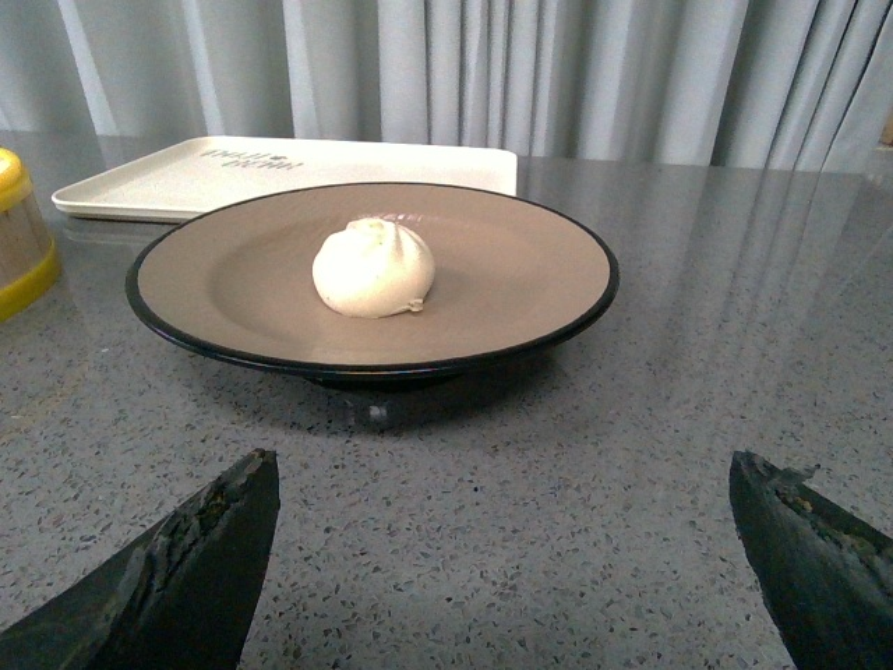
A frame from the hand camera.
> What is the forward (approach-axis) distance from the jaw tips to the plate at (525, 278)? Use mm. Just the number.
189
> How much left-right adjustment before the fingers are lined up with the plate at (525, 278)? Use mm.
32 to the right
